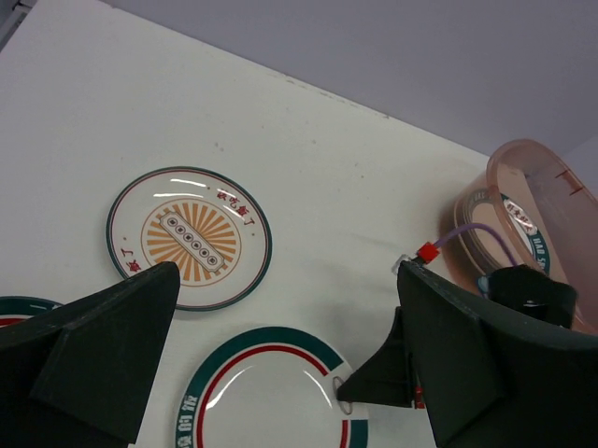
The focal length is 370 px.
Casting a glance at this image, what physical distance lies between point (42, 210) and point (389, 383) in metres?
0.423

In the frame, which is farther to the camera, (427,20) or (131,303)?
(427,20)

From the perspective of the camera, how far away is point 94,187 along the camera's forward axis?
0.441 meters

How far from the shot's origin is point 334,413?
428 millimetres

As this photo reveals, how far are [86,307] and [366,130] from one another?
0.707 metres

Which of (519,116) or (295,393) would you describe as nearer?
(295,393)

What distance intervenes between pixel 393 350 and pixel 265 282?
182 millimetres

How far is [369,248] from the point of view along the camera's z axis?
58.4 cm

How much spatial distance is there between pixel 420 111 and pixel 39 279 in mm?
756

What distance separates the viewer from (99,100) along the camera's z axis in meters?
0.503

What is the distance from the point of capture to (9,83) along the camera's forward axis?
0.459 meters

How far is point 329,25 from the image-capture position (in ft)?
2.111

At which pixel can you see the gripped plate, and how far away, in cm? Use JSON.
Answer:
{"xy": [272, 402], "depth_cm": 40.4}

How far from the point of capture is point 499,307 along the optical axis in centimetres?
9.3

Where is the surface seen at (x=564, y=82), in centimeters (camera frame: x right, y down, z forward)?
(54.7, -30.4, 74.9)

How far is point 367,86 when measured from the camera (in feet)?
2.458

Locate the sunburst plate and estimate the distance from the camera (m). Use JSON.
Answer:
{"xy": [189, 238], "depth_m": 0.459}

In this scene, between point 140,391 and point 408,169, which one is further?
point 408,169

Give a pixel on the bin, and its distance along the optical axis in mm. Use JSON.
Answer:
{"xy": [547, 200], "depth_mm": 736}

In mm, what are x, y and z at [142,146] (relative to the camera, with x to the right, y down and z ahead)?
(-218, -113, 497)
